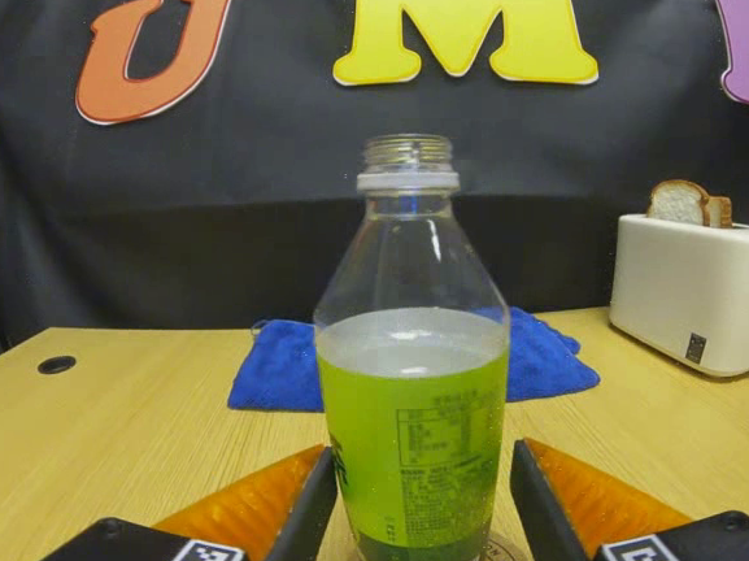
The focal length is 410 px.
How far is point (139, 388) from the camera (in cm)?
30.6
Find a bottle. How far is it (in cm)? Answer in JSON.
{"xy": [410, 314], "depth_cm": 10.0}
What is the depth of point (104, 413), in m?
0.255
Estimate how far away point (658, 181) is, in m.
0.464
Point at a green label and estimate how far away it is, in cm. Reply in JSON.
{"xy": [410, 425], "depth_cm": 9.7}
